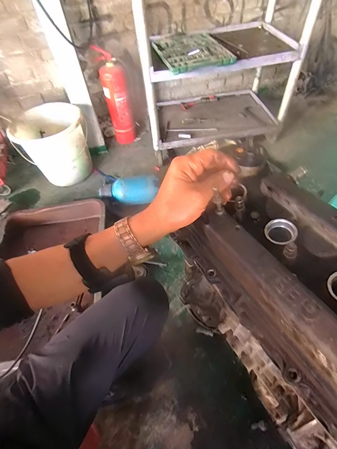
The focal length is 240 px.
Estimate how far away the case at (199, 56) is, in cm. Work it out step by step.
Opposite edges: (151, 42), (236, 60)
Actual span ≈ 38.9 cm
Span in the image = √((236 − 151)² + (60 − 42)²) = 87 px
Distance = focal length × actual span / span in the image = 240 × 38.9 / 87 = 107.3 cm
